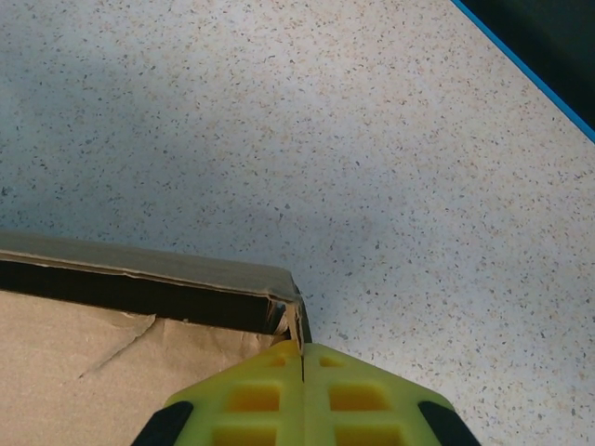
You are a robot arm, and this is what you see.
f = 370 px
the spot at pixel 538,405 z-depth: 27.0 cm
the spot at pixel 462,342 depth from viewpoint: 27.7 cm
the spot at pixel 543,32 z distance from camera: 32.2 cm
